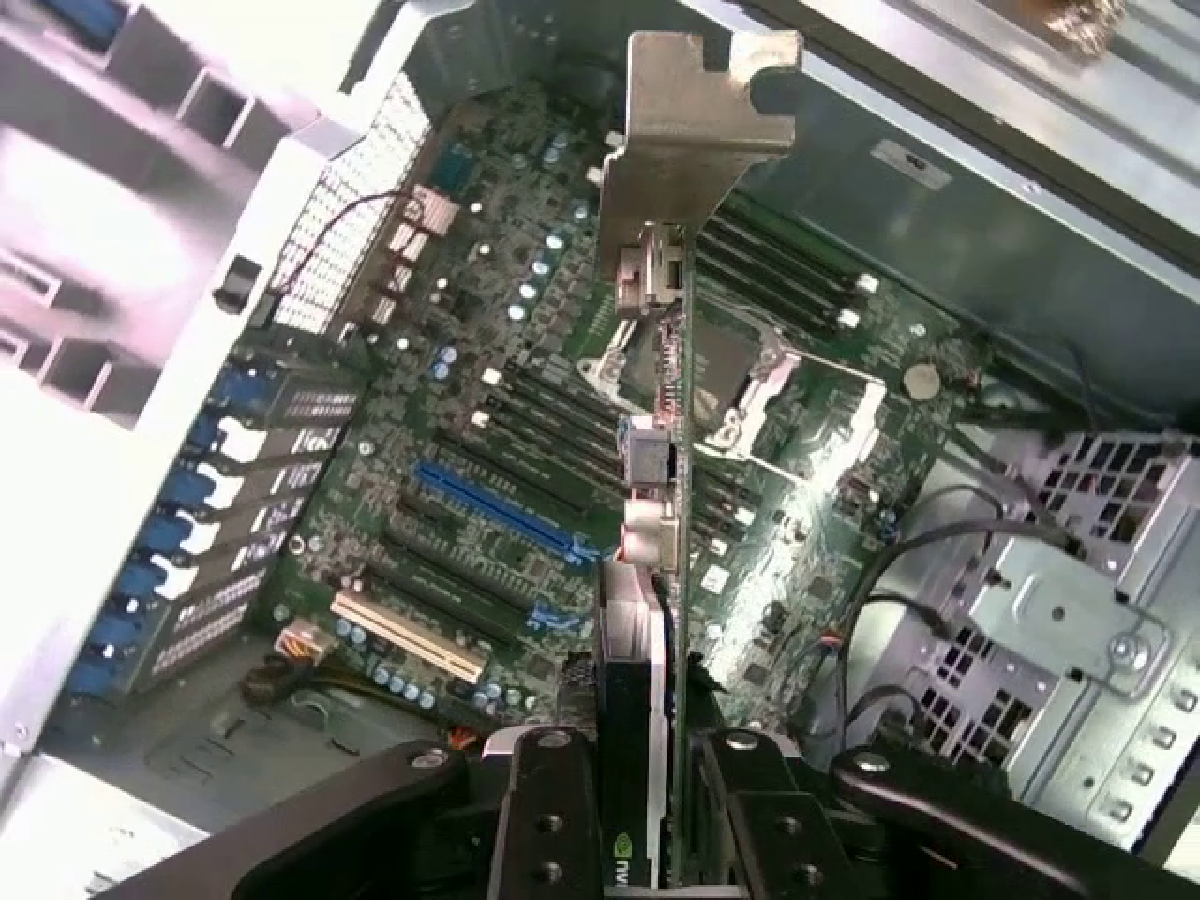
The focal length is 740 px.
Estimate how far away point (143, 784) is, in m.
0.260
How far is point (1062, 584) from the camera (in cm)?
31.9
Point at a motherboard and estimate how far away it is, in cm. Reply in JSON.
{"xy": [452, 539], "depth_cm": 39.5}
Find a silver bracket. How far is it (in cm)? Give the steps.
Location: (1047, 608)
Edges: (991, 576), (1158, 667)
Size in the image = sqrt((1158 - 991)^2 + (667 - 576)^2) = 190 px
Real size: about 8.7 cm
Distance from the camera = focal length * real size / size in the image = 740 * 8.7 / 190 = 33.9 cm
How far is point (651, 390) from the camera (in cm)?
38.8
